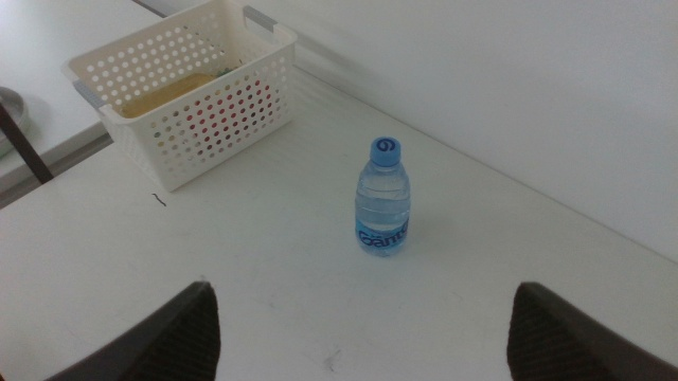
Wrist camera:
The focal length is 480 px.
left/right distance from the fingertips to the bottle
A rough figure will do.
4cm to the right
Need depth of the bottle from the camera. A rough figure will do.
51cm
